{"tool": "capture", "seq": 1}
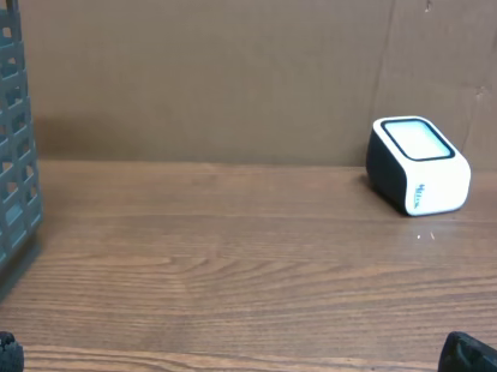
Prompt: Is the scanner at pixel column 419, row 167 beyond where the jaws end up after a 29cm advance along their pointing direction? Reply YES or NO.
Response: YES

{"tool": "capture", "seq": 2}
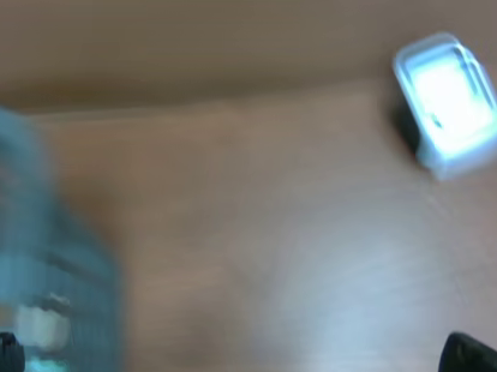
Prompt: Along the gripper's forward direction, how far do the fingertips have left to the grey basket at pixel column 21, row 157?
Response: around 20.8cm

